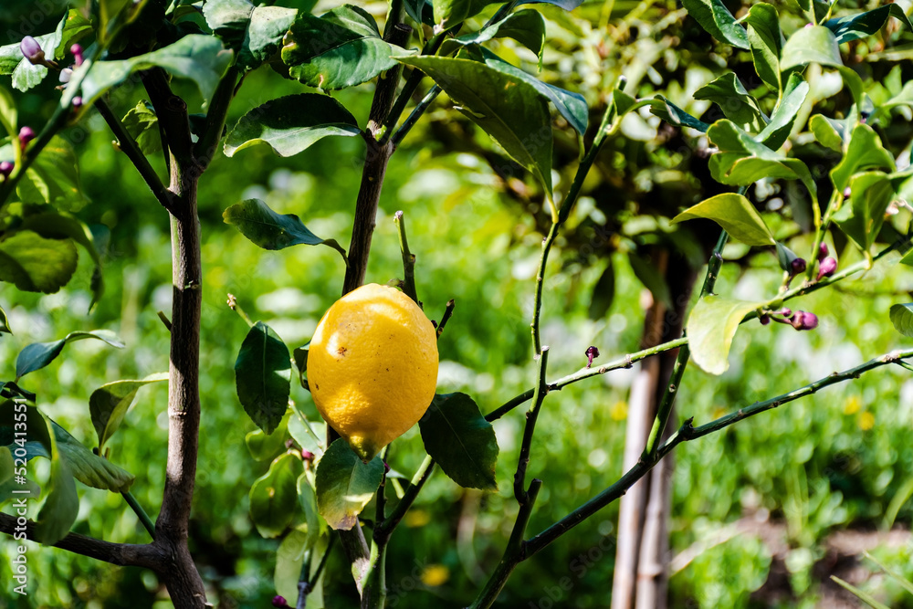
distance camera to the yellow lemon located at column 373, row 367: 23.0 inches
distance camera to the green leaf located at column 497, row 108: 21.5 inches
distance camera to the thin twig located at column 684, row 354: 24.7 inches
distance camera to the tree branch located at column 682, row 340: 22.9 inches
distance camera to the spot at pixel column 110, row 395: 27.8 inches
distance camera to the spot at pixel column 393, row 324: 23.3 inches
